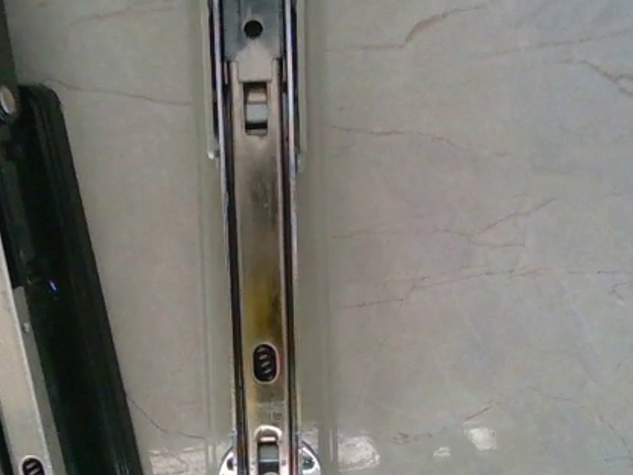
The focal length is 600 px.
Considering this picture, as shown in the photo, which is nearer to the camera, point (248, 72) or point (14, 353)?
point (248, 72)

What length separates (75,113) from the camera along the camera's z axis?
5.92 inches

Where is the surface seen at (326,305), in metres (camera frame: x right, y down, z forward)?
(0.002, 0.018, 0.160)

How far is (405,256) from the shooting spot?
6.25 inches

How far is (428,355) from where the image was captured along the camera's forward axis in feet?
0.533

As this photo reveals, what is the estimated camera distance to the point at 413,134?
0.155 metres

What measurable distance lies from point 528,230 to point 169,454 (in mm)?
115

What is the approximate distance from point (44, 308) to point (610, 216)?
0.143m

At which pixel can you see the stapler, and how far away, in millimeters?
[262,227], 101 millimeters

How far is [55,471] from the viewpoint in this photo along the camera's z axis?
0.442ft

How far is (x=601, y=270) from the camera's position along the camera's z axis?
16.1 cm

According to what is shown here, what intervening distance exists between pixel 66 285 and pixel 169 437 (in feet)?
0.173

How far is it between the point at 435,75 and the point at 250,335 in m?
0.087

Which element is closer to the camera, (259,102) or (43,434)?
(259,102)

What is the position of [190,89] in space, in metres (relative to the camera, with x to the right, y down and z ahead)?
(-0.032, -0.037, 0.151)

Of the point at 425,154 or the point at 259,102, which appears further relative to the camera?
the point at 425,154

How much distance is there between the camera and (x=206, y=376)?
0.161 metres

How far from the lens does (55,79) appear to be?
14.9 centimetres
